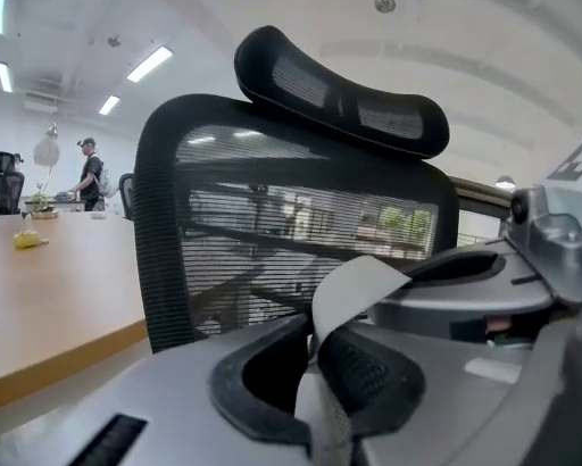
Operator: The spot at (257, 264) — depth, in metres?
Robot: 0.184
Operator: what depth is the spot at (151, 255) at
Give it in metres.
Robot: 0.134
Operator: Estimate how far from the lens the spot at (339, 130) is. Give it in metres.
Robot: 0.205
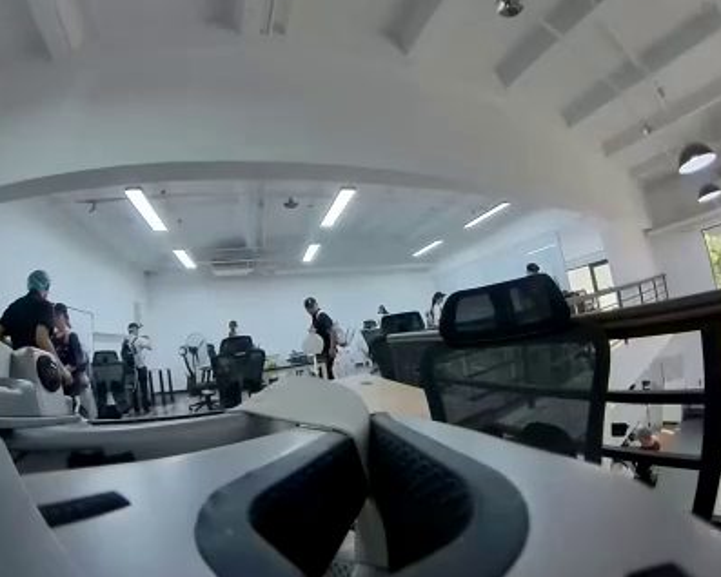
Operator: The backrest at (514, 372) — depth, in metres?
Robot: 0.660
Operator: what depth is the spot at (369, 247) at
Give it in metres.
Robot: 5.551
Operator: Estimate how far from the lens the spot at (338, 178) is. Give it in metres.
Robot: 1.828
